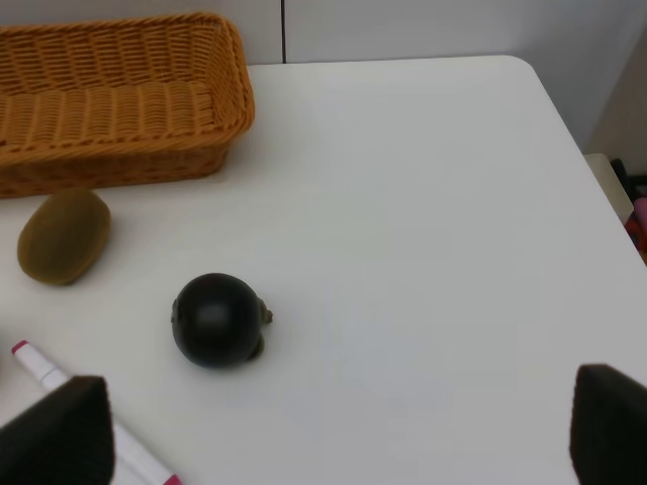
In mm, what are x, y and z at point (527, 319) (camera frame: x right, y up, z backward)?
(151, -54, -453)

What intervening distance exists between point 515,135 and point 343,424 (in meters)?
0.347

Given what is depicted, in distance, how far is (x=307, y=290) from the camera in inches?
18.41

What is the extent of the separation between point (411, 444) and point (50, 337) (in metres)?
0.262

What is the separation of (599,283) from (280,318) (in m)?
0.249

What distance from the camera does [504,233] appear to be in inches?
20.07

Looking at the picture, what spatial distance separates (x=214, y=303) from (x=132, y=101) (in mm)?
302

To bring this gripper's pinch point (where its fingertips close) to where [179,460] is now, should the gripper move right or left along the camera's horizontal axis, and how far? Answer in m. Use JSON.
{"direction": "left", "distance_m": 0.093}

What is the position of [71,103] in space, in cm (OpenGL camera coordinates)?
(-24.5, 14.0, -59.8)

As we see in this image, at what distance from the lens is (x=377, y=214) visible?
522 millimetres

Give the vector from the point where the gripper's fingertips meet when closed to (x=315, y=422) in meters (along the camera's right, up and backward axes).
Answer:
(-0.009, -0.084, -0.277)

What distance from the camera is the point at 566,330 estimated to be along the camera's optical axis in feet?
1.464

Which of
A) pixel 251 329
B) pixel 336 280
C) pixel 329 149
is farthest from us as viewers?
pixel 329 149

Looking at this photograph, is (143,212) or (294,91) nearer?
(143,212)

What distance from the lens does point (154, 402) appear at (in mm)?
405

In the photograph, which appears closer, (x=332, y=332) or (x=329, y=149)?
(x=332, y=332)

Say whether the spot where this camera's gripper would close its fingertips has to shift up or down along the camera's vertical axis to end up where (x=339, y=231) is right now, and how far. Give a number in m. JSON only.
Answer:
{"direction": "up", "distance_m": 0.043}

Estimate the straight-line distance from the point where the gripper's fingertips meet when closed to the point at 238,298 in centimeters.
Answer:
28.4

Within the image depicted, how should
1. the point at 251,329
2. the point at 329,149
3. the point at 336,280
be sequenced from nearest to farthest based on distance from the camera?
the point at 251,329
the point at 336,280
the point at 329,149

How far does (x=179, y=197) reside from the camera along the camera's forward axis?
0.532 meters

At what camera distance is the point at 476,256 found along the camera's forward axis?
0.493 meters

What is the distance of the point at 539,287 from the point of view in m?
0.473

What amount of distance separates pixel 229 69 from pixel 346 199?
16.6 centimetres

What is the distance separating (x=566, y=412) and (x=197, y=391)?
9.62 inches

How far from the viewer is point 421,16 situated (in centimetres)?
64.1

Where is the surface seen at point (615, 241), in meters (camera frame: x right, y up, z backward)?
(0.241, 0.004, -0.506)

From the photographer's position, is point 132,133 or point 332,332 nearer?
point 332,332
